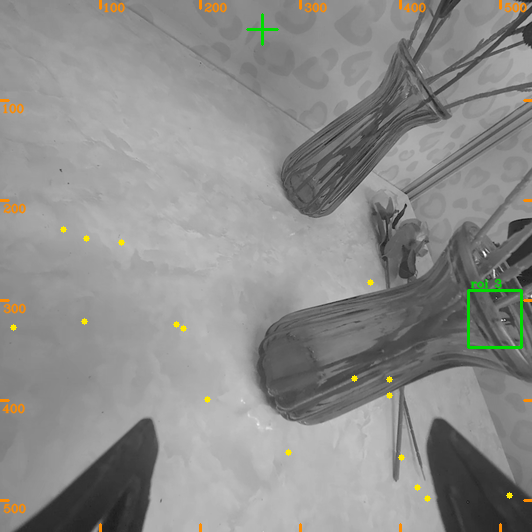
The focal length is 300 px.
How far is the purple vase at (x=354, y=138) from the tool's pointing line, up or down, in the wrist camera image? up: 5.2 cm
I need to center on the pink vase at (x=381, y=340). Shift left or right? right
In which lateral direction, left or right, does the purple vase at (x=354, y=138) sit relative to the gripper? right
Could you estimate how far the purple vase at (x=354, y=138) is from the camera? 39.0 cm
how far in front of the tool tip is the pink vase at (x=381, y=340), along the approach 11.2 cm
